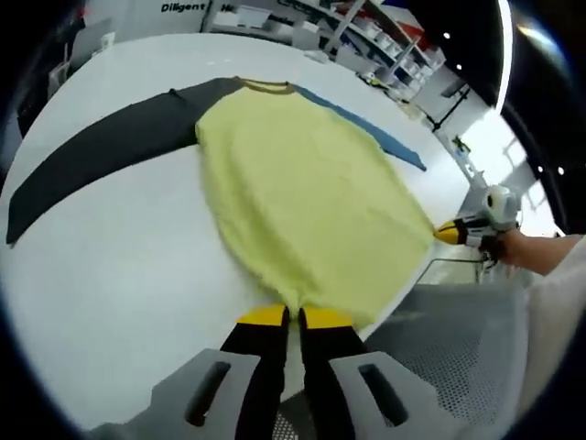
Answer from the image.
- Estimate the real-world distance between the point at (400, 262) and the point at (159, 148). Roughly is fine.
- 32 cm
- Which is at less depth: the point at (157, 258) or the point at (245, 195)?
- the point at (157, 258)
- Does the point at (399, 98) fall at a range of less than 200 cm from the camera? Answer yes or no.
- yes
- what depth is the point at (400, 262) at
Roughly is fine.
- 23 cm
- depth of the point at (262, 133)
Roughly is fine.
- 23 cm
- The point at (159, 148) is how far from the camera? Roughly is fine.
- 16 cm
